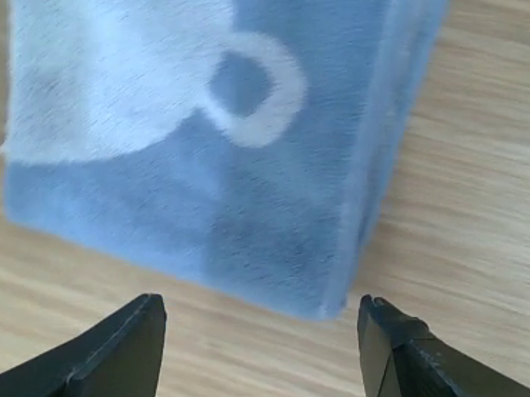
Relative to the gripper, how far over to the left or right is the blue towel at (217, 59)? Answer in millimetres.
14mm to the left.
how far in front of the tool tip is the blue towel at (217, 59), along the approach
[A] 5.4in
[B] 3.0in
[B]
